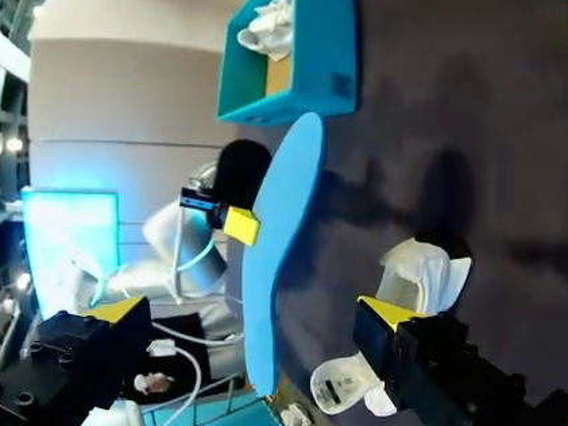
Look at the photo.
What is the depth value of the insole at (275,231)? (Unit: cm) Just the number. 21.2
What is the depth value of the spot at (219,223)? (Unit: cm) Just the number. 32.6
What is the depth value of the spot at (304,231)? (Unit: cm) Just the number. 62.1
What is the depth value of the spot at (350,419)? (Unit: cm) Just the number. 45.8
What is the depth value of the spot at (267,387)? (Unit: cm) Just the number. 21.0
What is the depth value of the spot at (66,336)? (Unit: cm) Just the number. 6.0
